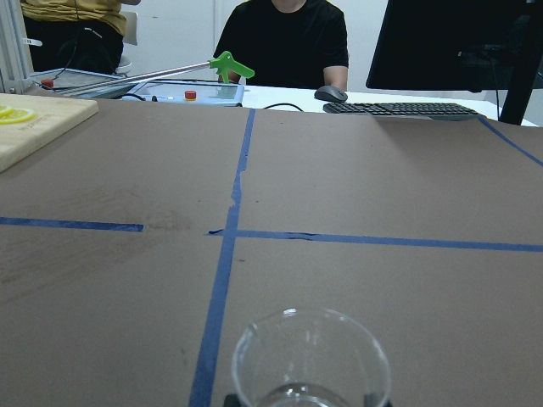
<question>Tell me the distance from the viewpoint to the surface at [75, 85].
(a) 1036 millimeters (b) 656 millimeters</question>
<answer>(a) 1036 millimeters</answer>
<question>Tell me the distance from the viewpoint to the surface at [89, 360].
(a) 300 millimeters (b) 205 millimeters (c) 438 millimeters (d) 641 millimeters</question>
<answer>(b) 205 millimeters</answer>
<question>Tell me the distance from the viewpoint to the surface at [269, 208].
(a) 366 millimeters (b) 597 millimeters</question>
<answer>(a) 366 millimeters</answer>
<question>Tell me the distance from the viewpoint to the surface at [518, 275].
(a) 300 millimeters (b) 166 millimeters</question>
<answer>(a) 300 millimeters</answer>
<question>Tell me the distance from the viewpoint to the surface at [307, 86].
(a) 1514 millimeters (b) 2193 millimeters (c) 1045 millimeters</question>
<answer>(a) 1514 millimeters</answer>
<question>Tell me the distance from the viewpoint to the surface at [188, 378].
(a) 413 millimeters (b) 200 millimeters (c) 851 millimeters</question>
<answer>(b) 200 millimeters</answer>
